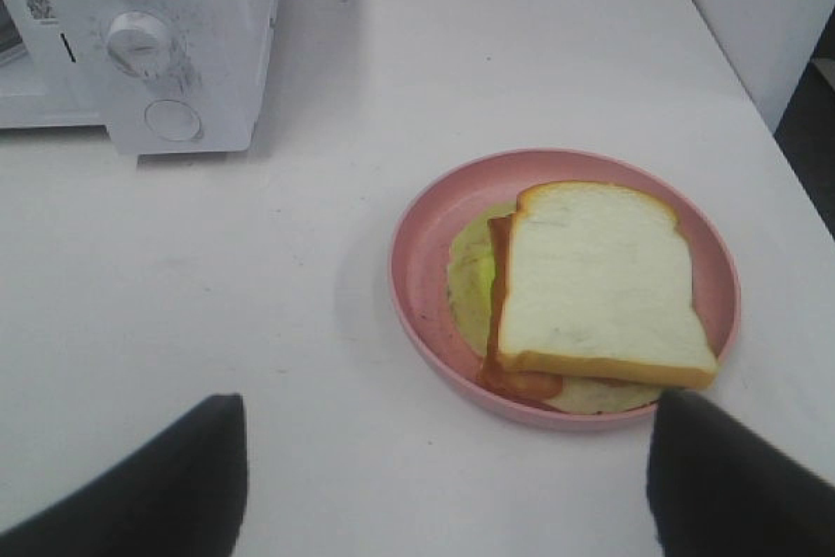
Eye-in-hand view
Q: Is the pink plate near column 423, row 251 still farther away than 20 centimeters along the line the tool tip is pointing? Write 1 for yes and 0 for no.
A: 1
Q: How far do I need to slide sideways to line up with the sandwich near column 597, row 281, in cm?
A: Maybe 8.7 centimeters to the right.
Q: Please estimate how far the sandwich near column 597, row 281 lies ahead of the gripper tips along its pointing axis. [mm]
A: The sandwich near column 597, row 281: 251 millimeters.
